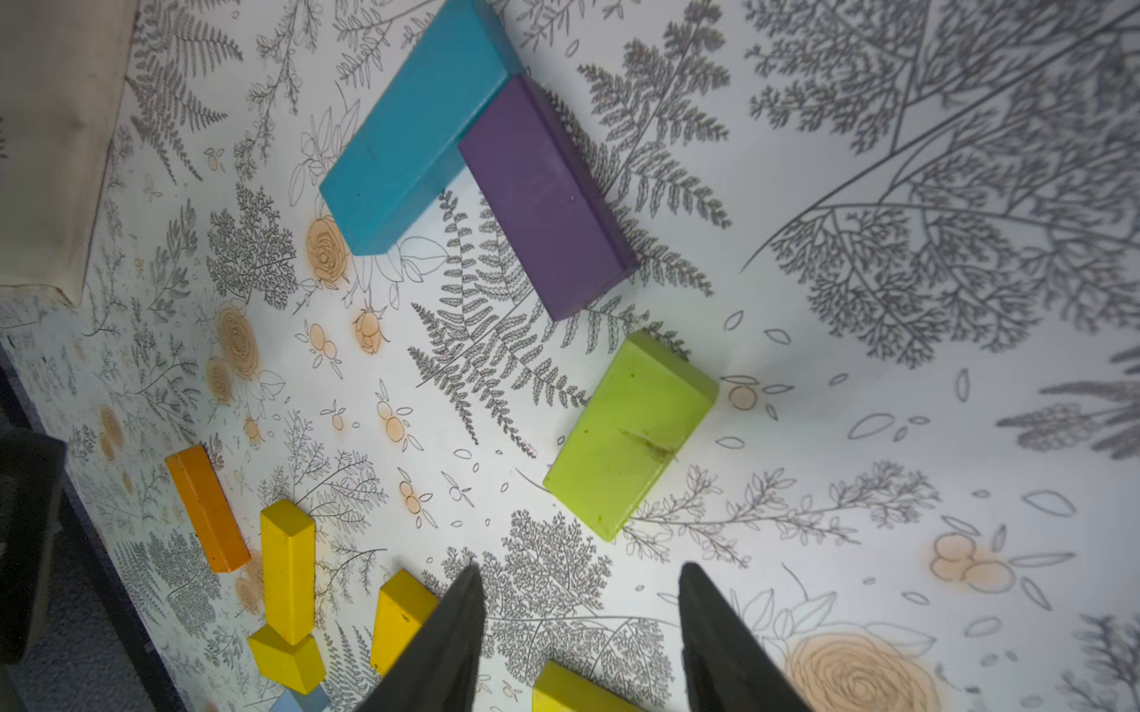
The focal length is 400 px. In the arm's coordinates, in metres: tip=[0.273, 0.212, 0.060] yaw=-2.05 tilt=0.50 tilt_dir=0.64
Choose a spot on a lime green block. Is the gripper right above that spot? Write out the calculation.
Lime green block: at (630, 432)
Going straight down, the gripper lands at: (629, 501)
Error right in the picture ≈ -0.001 m
Error up in the picture ≈ 0.022 m
Picture right, in the arm's axes = (cos(yaw), sin(yaw)) = (cos(-2.05), sin(-2.05)) = (-0.461, -0.887)
Picture up, in the arm's axes = (-sin(yaw), cos(yaw)) = (0.887, -0.461)
Move = error right · picture right + error up · picture up = -0.001 · (-0.461, -0.887) + 0.022 · (0.887, -0.461) = (0.020, -0.009) m
Target = tip + move = (0.273, 0.212) + (0.020, -0.009) = (0.293, 0.203) m
Length of the move = √(0.020² + (-0.009)²) = 0.022 m
Lined up (within 0.02 m)? 0.022 ≥ 0.02, so no
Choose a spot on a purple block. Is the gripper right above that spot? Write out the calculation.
Purple block: at (542, 197)
Going straight down, the gripper lands at: (629, 501)
Error right in the picture ≈ -0.029 m
Error up in the picture ≈ 0.085 m
Picture right, in the arm's axes = (cos(yaw), sin(yaw)) = (cos(-2.05), sin(-2.05)) = (-0.461, -0.887)
Picture up, in the arm's axes = (-sin(yaw), cos(yaw)) = (0.887, -0.461)
Move = error right · picture right + error up · picture up = -0.029 · (-0.461, -0.887) + 0.085 · (0.887, -0.461) = (0.089, -0.013) m
Target = tip + move = (0.273, 0.212) + (0.089, -0.013) = (0.362, 0.199) m
Length of the move = √(0.089² + (-0.013)²) = 0.090 m
Lined up (within 0.02 m)? 0.090 ≥ 0.02, so no
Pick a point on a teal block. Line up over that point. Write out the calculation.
Teal block: at (419, 135)
Going straight down, the gripper lands at: (629, 501)
Error right in the picture ≈ -0.074 m
Error up in the picture ≈ 0.106 m
Picture right, in the arm's axes = (cos(yaw), sin(yaw)) = (cos(-2.05), sin(-2.05)) = (-0.461, -0.887)
Picture up, in the arm's axes = (-sin(yaw), cos(yaw)) = (0.887, -0.461)
Move = error right · picture right + error up · picture up = -0.074 · (-0.461, -0.887) + 0.106 · (0.887, -0.461) = (0.128, 0.017) m
Target = tip + move = (0.273, 0.212) + (0.128, 0.017) = (0.401, 0.229) m
Length of the move = √(0.128² + 0.017²) = 0.129 m
Lined up already (within 0.02 m)? 0.129 ≥ 0.02, so no
